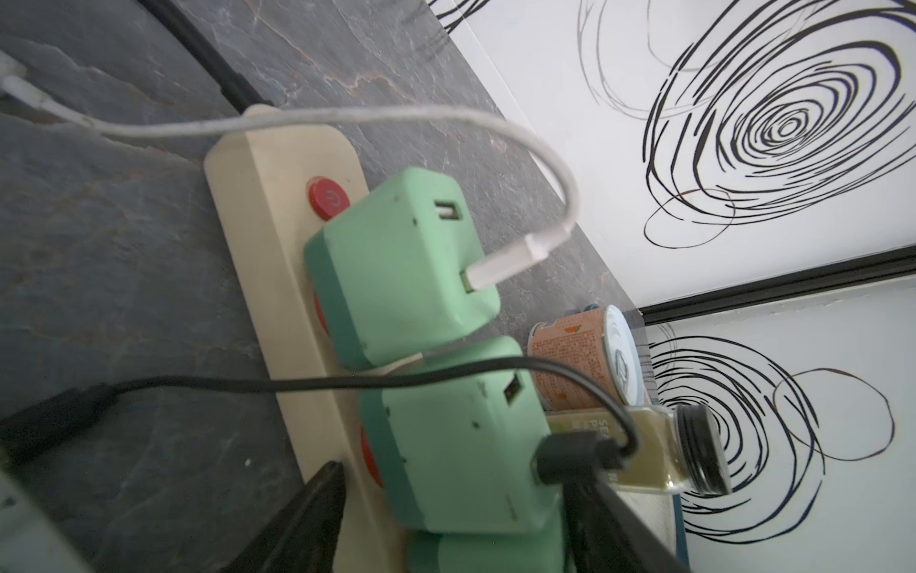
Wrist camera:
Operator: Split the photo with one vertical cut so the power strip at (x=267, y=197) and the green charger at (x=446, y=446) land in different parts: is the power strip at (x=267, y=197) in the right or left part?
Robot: left
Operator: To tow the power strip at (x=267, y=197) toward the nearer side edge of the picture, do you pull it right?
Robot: no
